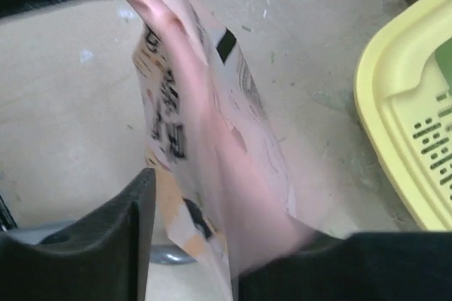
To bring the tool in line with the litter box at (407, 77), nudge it right.
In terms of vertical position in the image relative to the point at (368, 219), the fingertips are further up.
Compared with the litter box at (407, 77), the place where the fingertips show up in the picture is lower.
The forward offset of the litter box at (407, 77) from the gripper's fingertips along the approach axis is 4.4 inches.
